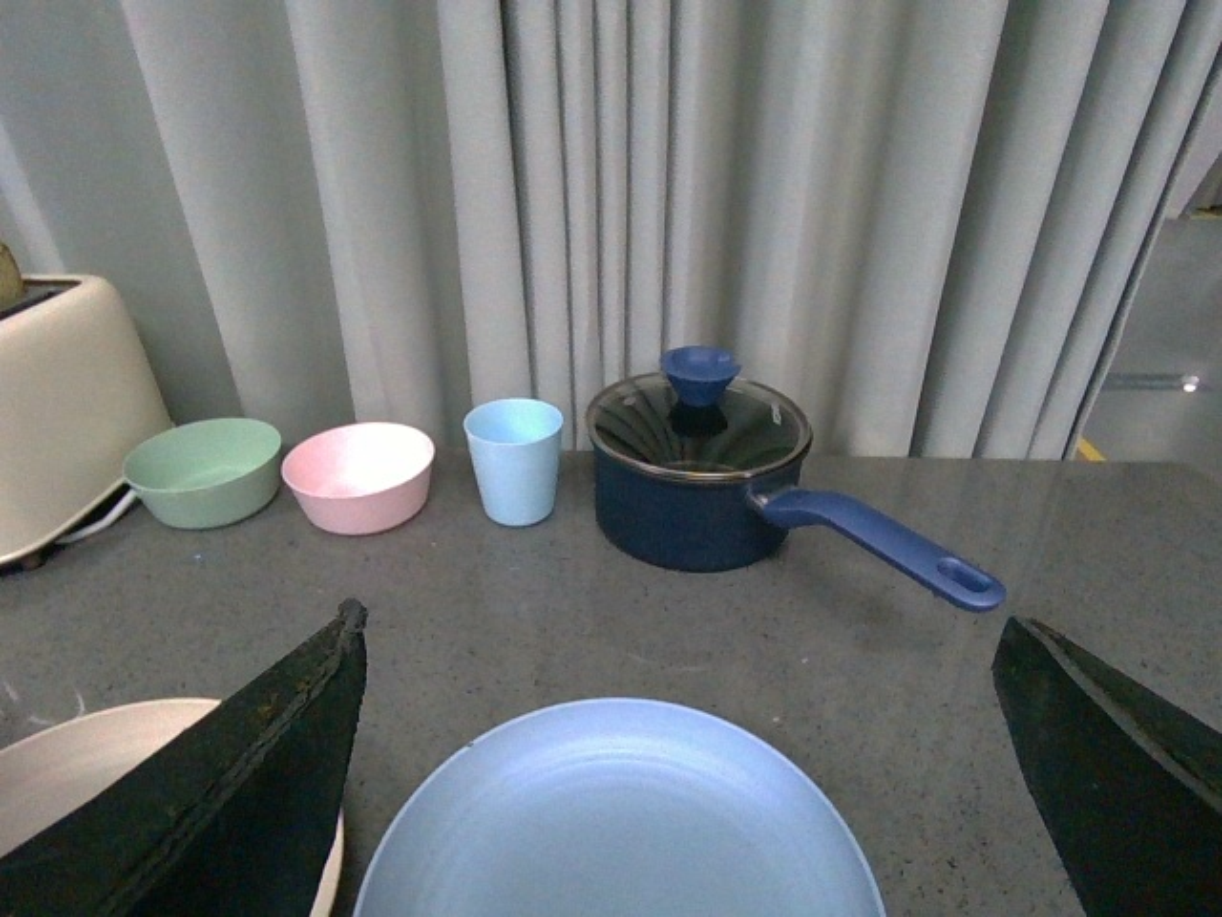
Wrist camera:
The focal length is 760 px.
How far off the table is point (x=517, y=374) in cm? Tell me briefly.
Relative to the table, the height of point (x=517, y=374) is 8.0 cm.
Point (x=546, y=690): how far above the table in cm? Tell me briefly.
Point (x=546, y=690) is 0.0 cm above the table.
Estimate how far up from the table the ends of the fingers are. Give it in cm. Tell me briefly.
To bring its tips level with the table, the hand must descend 27.9 cm.
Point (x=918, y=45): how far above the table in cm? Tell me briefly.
Relative to the table, the height of point (x=918, y=45) is 34.1 cm.
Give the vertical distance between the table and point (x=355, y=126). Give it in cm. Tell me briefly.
Relative to the table, the height of point (x=355, y=126) is 28.3 cm.
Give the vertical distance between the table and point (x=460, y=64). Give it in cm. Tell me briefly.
Point (x=460, y=64) is 32.5 cm above the table.
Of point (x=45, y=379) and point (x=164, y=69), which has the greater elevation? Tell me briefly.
The one that's higher is point (x=164, y=69).
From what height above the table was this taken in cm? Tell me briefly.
The camera is 34.9 cm above the table.
